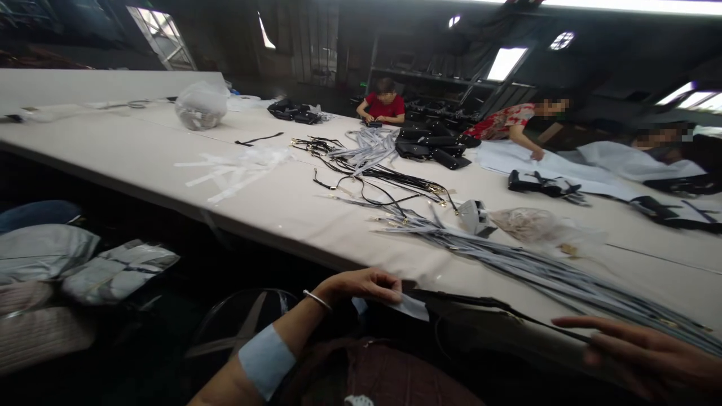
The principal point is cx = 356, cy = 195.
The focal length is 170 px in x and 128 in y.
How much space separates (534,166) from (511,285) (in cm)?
143.7

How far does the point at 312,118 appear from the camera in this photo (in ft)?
5.249

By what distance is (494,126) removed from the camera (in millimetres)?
1589

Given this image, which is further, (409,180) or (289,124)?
(289,124)

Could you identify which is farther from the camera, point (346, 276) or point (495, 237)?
point (495, 237)

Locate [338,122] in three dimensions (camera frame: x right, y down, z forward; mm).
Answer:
(-174, -956, 1706)

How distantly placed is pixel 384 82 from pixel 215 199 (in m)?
1.838

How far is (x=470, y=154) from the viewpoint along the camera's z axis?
151.4cm

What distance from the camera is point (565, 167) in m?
1.451

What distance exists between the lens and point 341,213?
2.410ft

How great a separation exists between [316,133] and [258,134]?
42.3 cm

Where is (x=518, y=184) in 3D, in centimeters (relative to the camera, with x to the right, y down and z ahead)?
(97.3, -9.2, 103.4)

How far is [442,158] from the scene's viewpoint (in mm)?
1222

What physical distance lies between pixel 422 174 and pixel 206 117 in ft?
5.080

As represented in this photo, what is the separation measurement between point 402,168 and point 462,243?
0.666 meters

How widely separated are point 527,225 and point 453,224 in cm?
31.9

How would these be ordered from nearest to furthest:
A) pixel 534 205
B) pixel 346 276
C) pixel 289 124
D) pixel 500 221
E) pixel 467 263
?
pixel 346 276
pixel 467 263
pixel 500 221
pixel 534 205
pixel 289 124

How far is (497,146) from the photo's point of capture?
5.439 ft

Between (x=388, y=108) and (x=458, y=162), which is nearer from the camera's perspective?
(x=458, y=162)

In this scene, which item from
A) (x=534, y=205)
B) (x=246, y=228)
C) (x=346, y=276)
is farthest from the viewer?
(x=534, y=205)

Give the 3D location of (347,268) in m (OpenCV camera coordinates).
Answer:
(-0.029, 0.332, 0.602)

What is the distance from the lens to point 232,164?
93.0cm

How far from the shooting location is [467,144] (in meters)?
1.505
